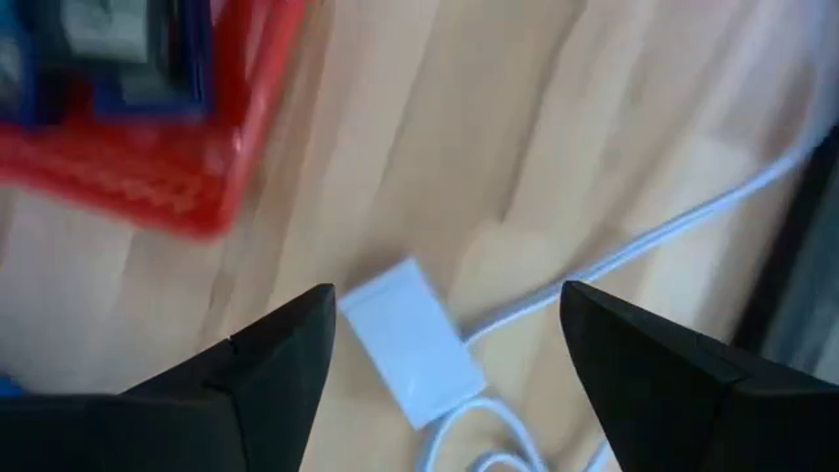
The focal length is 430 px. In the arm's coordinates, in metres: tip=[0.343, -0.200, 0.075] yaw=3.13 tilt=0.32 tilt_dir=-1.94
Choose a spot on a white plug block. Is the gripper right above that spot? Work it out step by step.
White plug block: at (409, 342)
Where the gripper would land: (420, 262)
Gap right in the image ~ -0.006 m
Gap up in the image ~ -0.031 m
Image right, in the arm's axes = (cos(yaw), sin(yaw)) = (cos(3.13), sin(3.13)) = (-1.000, 0.012)
Image up, in the arm's axes = (-sin(yaw), cos(yaw)) = (-0.012, -1.000)
Move = gap right * image right + gap up * image up = -0.006 * (-1.000, 0.012) + (-0.031) * (-0.012, -1.000) = (0.006, 0.031) m
Target = tip + move = (0.343, -0.200) + (0.006, 0.031) = (0.349, -0.169) m
Length of the move = sqrt(0.006**2 + 0.031**2) = 0.032 m
Lined up (within 0.02 m)? 0.032 >= 0.02, so no
